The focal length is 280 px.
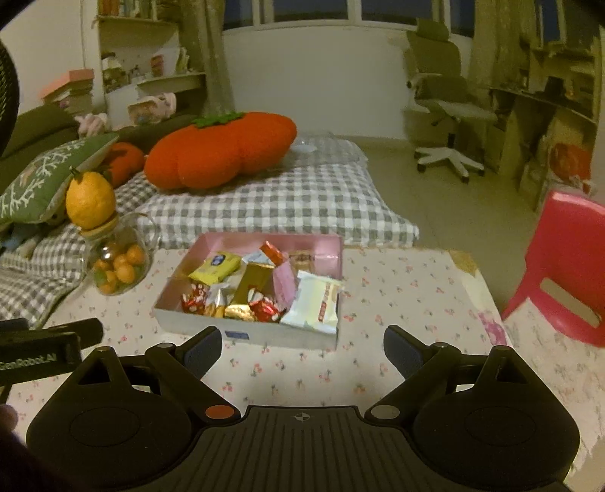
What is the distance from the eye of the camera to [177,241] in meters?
0.53

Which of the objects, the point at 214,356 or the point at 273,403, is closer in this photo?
the point at 214,356

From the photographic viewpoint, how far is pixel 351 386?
299 mm

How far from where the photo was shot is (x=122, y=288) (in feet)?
1.45

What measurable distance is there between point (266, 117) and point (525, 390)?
2.153 ft

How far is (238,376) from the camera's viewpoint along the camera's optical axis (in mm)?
315

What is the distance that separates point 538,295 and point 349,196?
0.44 m

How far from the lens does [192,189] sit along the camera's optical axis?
0.58 metres

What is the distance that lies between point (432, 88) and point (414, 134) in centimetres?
56.2

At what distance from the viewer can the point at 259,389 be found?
301 millimetres

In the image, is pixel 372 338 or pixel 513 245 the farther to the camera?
pixel 513 245

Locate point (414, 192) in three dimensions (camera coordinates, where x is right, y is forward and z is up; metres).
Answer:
(0.651, 1.526, 0.403)

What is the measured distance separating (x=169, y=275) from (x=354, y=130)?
6.866 feet

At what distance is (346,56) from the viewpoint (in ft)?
5.74

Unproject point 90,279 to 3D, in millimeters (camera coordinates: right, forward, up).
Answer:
(-436, 456, -37)

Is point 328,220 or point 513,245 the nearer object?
point 328,220

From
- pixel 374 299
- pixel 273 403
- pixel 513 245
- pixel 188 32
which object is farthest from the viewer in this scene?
pixel 188 32

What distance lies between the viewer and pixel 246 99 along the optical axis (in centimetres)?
203.4

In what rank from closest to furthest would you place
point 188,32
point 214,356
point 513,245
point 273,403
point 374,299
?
point 214,356, point 273,403, point 374,299, point 513,245, point 188,32

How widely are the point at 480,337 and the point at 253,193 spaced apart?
0.48 metres

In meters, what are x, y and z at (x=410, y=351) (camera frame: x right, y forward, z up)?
(0.040, 0.098, -0.034)

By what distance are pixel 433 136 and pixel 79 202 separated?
2393 millimetres

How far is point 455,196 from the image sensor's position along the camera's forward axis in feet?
4.83
